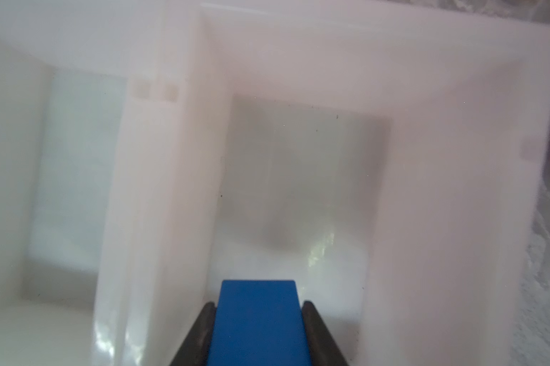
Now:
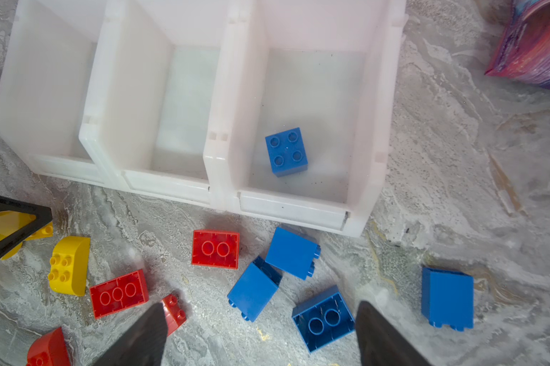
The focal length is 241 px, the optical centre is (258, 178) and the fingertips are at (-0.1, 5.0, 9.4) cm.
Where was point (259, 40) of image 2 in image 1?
[210, 94]
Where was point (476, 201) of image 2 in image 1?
[534, 359]
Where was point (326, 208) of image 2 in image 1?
out of view
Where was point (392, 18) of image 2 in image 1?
[525, 139]
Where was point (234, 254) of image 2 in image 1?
out of view
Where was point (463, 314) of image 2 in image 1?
out of view
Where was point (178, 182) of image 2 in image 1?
out of view
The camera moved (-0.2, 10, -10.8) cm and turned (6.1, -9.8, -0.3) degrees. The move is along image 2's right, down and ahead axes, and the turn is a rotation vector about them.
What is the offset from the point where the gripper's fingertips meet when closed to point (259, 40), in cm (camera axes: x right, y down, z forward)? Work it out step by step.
Match in image 1: (210, 94)
Lens distortion: small
Corrected for the turn = (210, 94) rotated by (-6.1, 9.8, 0.3) degrees = (253, 123)
Parallax in y = 123 - 40 = 83 px
Pixels from centre = 123 - 178 = -55 px
Depth = (focal length * move down - pixels from centre * move ahead) / parallax = (241 * 10 - (-55) * (-10.8)) / 83 = (2410 - 594) / 83 = 1816 / 83 = 21.9 cm
Right of the camera ≈ 0.0 cm
Down from the camera ≈ -11.9 cm
From the fingertips = (right, down, depth) - fingertips = (0.0, -11.9, 21.9) - (-0.1, 5.0, 9.4) = (0.1, -16.9, 12.5) cm
Between the fingers? no
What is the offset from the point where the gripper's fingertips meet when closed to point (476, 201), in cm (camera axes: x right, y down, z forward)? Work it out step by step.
Match in image 1: (534, 359)
Lens distortion: small
Corrected for the turn = (534, 359) rotated by (-6.1, 9.8, 0.3) degrees = (698, 468)
Parallax in y = 468 - 201 = 267 px
Pixels from centre = 468 - 178 = 290 px
Depth = (focal length * move down - pixels from centre * move ahead) / parallax = (241 * 10 - 290 * (-10.8)) / 267 = (2410 - (-3132)) / 267 = 5542 / 267 = 20.8 cm
Right of the camera = (x - centre x) * depth / focal length = (476 - 258) * 20.8 / 241 = 18.8 cm
Down from the camera = (y - centre y) * depth / focal length = (201 - 178) * 20.8 / 241 = 2.0 cm
From the fingertips = (right, down, depth) - fingertips = (18.8, 2.0, 20.8) - (-0.1, 5.0, 9.4) = (18.9, -3.0, 11.4) cm
Between the fingers? no
